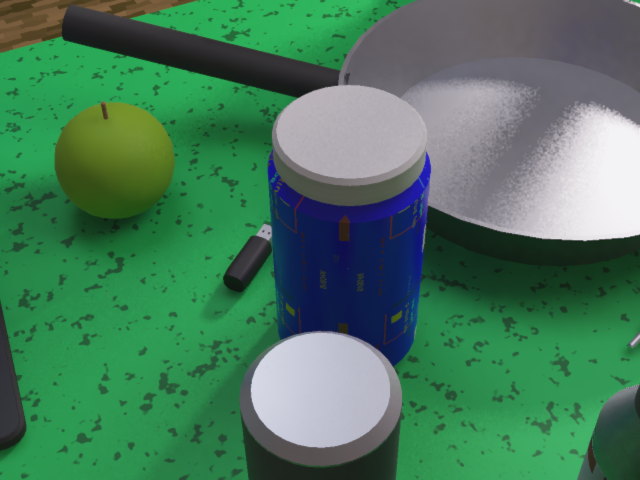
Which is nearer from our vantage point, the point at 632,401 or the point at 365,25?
the point at 632,401

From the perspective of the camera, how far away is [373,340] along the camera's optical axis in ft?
1.50

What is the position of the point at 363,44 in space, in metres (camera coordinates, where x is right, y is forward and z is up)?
(0.027, 0.607, 0.121)

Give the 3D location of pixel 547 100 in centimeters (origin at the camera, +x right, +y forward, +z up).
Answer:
(14.6, 62.9, 9.0)

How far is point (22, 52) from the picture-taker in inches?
26.77

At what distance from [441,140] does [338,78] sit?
76 millimetres

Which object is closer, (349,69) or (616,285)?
(616,285)

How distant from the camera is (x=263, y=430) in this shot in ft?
1.01

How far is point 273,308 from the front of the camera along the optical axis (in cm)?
51.5

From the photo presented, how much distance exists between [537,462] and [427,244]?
14.5 cm

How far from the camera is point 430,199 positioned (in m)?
0.57

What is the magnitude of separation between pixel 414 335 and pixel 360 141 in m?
0.13

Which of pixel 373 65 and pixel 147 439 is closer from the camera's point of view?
pixel 147 439

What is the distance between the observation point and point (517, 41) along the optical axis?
2.165ft

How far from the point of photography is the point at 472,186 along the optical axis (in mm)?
573

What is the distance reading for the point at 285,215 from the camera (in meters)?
0.41

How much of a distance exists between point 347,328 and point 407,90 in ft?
0.79
